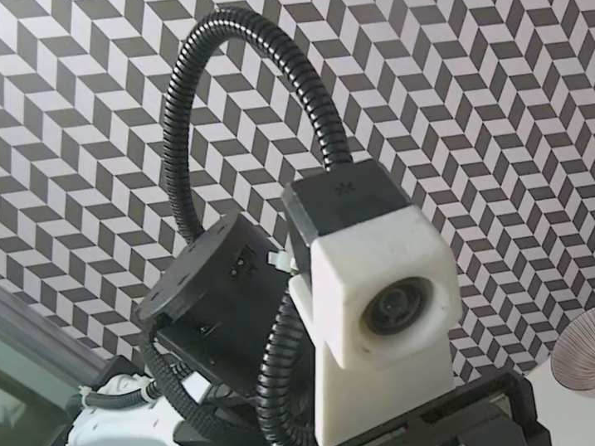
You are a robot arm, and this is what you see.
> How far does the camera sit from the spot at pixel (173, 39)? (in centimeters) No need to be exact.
About 61 cm
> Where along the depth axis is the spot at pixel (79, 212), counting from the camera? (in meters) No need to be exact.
About 0.67 m
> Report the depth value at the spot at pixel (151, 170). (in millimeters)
About 652 mm
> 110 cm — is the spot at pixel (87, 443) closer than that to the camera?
Yes
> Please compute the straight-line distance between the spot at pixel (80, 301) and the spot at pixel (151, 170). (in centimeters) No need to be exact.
About 18 cm
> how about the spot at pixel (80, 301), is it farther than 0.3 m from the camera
Yes
